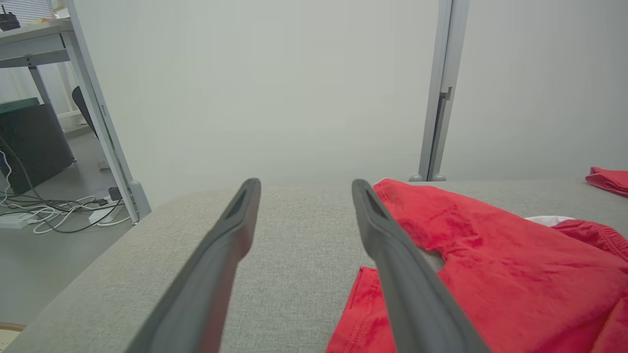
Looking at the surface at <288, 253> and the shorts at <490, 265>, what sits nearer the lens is the shorts at <490, 265>.
